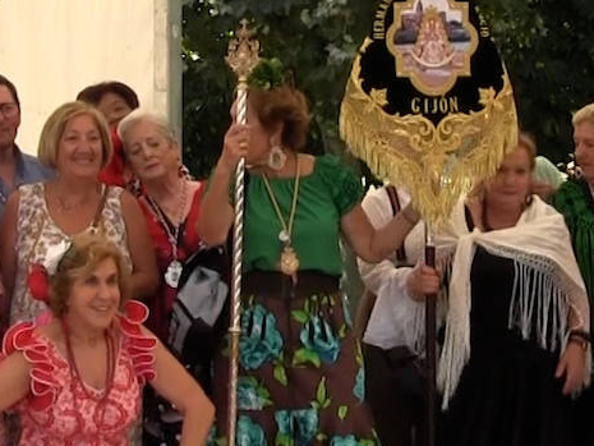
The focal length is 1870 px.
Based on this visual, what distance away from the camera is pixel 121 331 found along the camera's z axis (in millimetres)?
5280

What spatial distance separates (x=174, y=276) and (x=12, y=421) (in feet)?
2.08

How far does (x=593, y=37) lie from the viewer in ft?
55.6

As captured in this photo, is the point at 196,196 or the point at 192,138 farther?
the point at 192,138

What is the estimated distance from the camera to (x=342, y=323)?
5.58 m

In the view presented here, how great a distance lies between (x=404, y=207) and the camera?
18.8 ft

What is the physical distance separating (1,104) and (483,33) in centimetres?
160

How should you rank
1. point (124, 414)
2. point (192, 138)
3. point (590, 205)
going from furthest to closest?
point (192, 138) → point (590, 205) → point (124, 414)

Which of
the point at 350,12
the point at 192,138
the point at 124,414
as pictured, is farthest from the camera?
the point at 192,138

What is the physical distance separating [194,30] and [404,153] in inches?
395

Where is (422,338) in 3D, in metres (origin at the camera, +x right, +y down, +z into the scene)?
(0.40, 0.37, 6.04)

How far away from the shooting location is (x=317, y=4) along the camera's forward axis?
14.7 metres

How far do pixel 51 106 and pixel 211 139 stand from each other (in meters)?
6.75

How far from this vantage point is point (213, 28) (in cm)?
1553

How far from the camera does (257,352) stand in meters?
5.52

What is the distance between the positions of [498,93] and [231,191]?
3.11ft

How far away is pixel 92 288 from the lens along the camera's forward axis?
5.10 m

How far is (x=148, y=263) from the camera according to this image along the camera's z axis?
5.69 m

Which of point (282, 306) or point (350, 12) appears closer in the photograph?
point (282, 306)

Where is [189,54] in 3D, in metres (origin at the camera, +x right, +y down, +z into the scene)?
(-0.92, -1.45, 16.17)

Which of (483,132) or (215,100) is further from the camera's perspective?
(215,100)

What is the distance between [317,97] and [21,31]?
4.83 meters

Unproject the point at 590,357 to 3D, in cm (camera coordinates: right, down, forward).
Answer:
(95, 43, 602)
